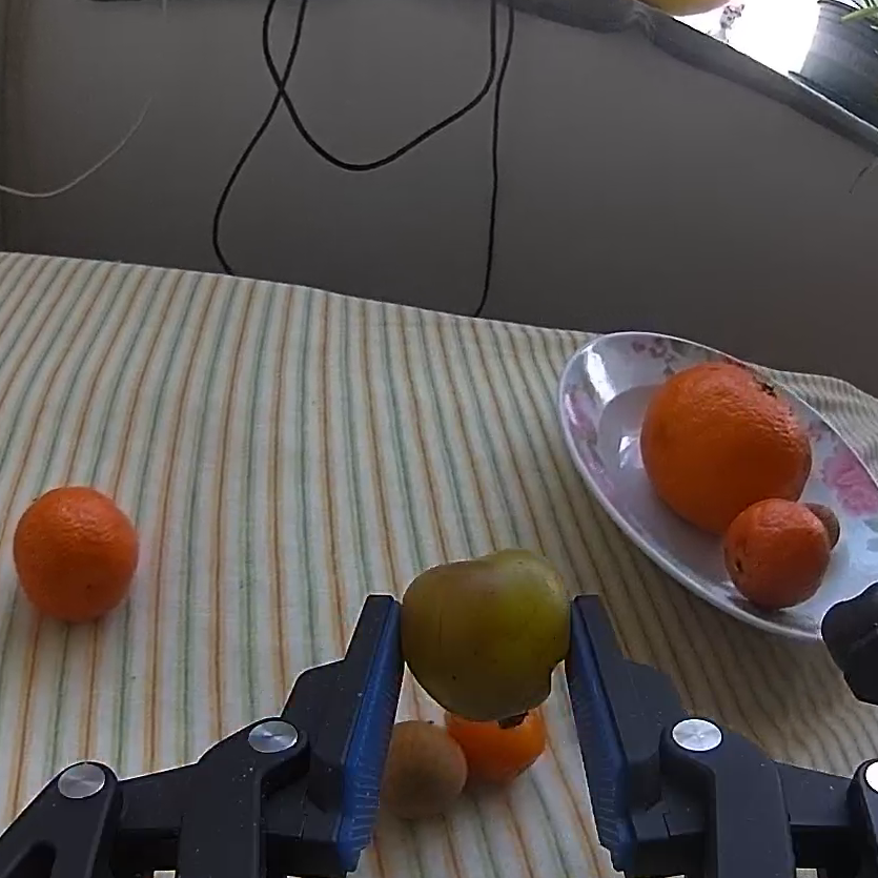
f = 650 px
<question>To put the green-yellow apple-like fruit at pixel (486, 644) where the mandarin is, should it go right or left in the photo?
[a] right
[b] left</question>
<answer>[b] left</answer>
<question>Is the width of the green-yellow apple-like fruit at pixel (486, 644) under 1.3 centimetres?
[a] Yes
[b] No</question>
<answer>[b] No</answer>
